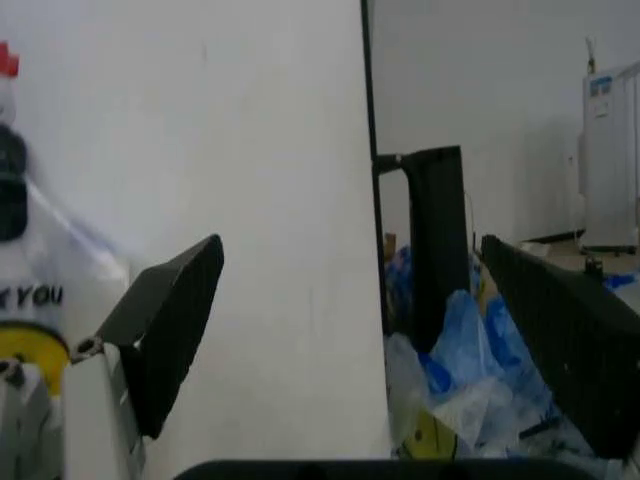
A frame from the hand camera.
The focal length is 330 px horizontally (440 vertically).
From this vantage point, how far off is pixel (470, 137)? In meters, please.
2.686 meters

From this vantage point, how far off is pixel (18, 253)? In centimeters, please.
40.5 centimeters

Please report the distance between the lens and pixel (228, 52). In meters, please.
0.474 meters

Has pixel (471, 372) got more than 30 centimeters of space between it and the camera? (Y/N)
Y

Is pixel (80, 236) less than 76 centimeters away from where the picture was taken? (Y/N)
Y

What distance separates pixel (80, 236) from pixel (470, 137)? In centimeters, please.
284.8 centimeters

